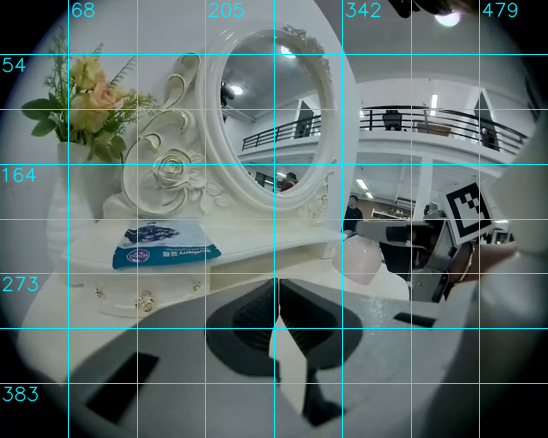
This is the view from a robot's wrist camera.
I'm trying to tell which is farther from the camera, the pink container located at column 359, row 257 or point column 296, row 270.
point column 296, row 270
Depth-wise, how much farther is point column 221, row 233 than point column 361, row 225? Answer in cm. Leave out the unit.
5.9
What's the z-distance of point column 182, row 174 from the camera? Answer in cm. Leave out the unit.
17.8
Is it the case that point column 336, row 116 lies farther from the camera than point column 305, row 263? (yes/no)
yes
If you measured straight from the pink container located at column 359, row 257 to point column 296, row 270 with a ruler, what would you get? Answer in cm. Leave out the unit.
19.9
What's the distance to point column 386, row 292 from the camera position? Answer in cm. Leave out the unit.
25.9
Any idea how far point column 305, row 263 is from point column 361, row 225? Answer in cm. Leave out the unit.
25.8
